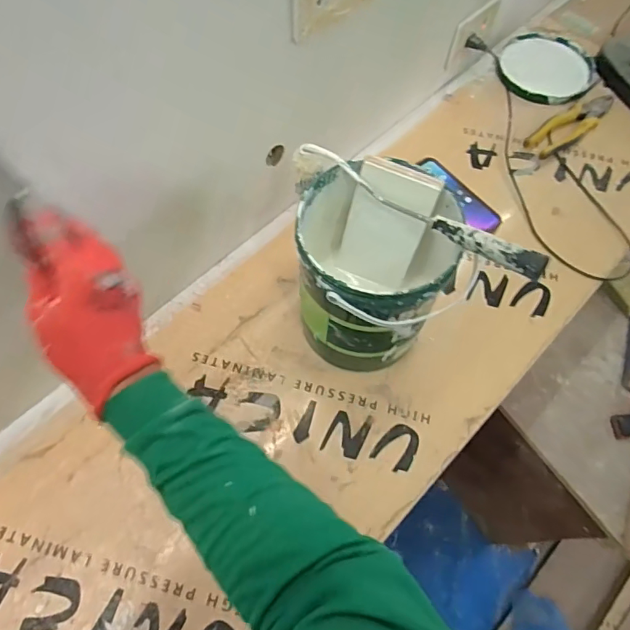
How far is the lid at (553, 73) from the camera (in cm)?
88.7
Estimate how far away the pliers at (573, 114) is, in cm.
82.6
